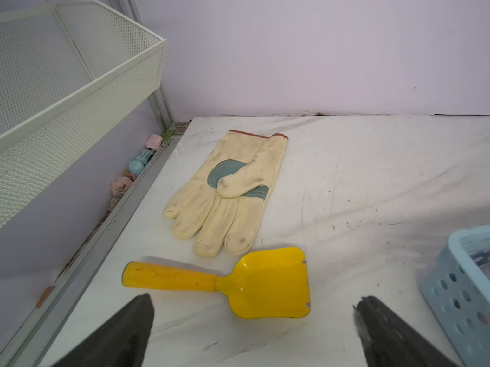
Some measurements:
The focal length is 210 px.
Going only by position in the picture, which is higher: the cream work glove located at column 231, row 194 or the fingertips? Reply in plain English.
The cream work glove located at column 231, row 194 is higher in the picture.
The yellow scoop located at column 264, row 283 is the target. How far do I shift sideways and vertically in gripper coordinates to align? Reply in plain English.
In the gripper's own frame, pointing the fingers straight at the yellow scoop located at column 264, row 283 calls for a shift of 0.007 m to the right and 0.106 m down.
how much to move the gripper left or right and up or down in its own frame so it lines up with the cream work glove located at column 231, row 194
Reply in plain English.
Move the gripper 0.038 m to the left and 0.063 m down.
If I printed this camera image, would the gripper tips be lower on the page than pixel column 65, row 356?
No.
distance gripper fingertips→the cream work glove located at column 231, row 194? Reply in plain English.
Distance is 0.227 m.
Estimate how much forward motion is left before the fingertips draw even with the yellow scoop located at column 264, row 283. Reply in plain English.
The yellow scoop located at column 264, row 283 is 0.102 m ahead.
